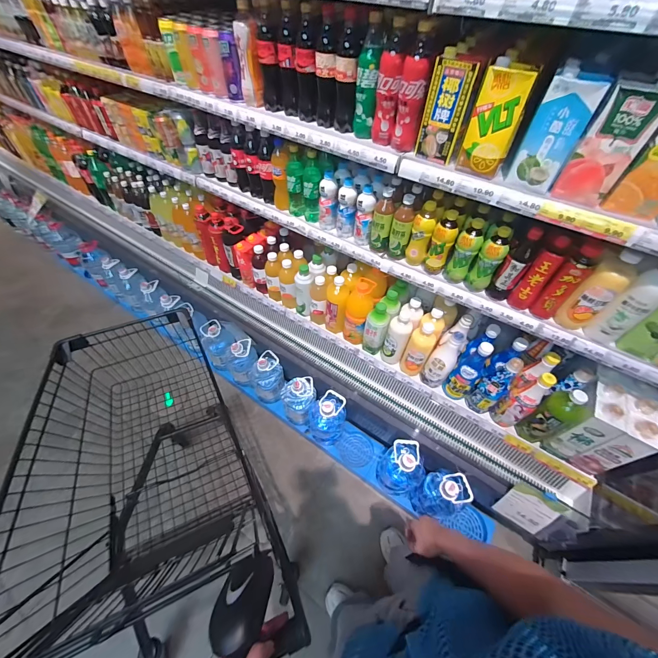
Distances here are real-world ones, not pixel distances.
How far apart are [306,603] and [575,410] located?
107.1 cm

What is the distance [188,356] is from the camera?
1.089 m

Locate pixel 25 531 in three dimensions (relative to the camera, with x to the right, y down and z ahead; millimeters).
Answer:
(-576, 384, 562)

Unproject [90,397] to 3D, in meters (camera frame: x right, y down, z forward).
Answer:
(-0.709, 0.203, 0.881)

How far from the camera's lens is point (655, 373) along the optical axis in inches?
29.57

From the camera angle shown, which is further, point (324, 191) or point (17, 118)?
point (17, 118)

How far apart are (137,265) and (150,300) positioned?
0.701 feet

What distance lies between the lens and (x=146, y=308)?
67.17 inches

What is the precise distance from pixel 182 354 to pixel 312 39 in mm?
996

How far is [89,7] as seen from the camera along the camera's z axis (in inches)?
40.76

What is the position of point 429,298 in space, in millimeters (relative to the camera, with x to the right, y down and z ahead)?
(412, -126, 1217)

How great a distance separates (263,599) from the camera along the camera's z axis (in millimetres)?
366

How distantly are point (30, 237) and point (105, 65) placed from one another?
1.523 metres

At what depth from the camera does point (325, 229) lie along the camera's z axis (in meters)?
1.095

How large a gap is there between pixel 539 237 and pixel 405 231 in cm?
34.7

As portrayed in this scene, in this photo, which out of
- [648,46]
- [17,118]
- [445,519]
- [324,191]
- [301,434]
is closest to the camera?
[648,46]

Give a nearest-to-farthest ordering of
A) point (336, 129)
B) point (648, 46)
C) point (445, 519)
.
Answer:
point (648, 46), point (336, 129), point (445, 519)

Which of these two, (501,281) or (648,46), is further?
(501,281)

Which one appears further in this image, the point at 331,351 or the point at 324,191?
the point at 331,351

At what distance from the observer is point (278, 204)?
113.3 centimetres

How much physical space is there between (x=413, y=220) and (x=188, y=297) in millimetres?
1220

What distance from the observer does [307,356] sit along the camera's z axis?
1357mm

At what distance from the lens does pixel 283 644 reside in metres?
0.369
